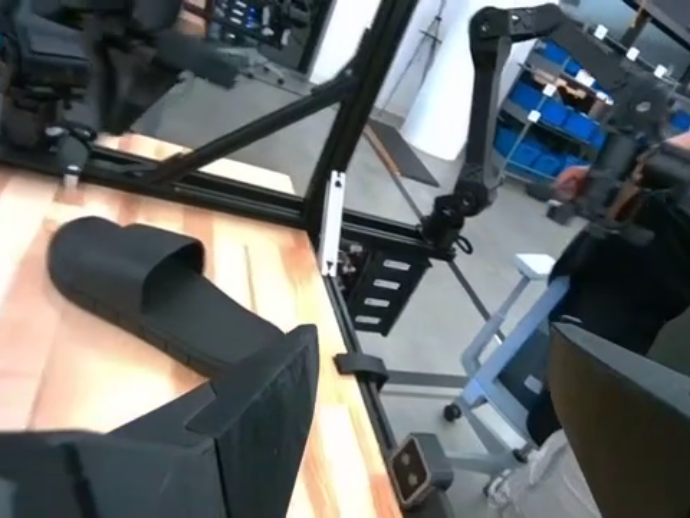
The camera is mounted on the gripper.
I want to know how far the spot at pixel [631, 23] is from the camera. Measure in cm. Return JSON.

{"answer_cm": 481.9}

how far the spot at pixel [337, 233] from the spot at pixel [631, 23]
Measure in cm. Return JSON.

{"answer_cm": 580.9}

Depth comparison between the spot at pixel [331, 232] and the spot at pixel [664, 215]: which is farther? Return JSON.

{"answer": "spot at pixel [664, 215]"}

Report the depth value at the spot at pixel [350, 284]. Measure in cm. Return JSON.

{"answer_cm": 81.0}

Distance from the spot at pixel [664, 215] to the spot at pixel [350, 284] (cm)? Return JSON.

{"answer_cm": 61.7}

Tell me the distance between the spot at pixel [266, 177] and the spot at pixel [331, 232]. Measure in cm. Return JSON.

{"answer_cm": 21.3}

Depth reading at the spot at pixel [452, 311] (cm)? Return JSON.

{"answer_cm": 256.2}

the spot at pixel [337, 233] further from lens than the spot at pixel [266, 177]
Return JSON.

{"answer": false}

